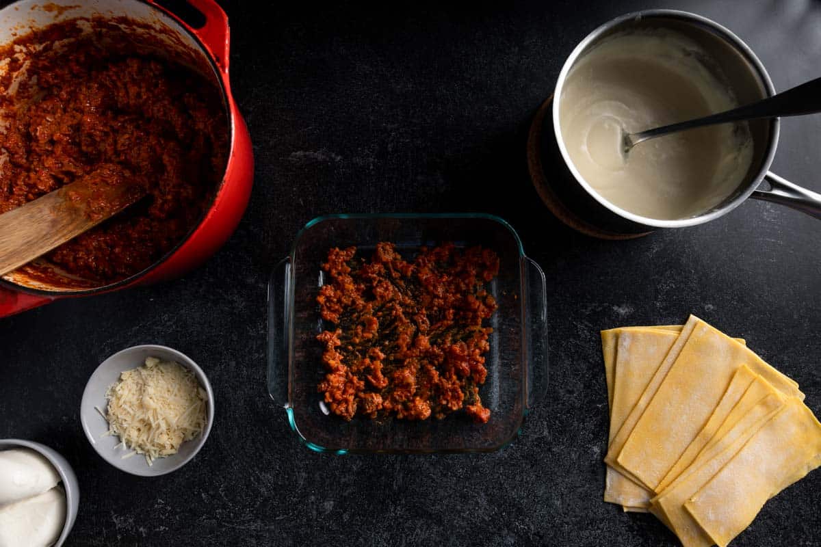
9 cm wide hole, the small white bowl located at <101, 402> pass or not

no

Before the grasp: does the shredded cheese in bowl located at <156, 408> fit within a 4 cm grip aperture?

no

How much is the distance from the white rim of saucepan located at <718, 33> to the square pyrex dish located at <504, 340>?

About 32.0 cm.

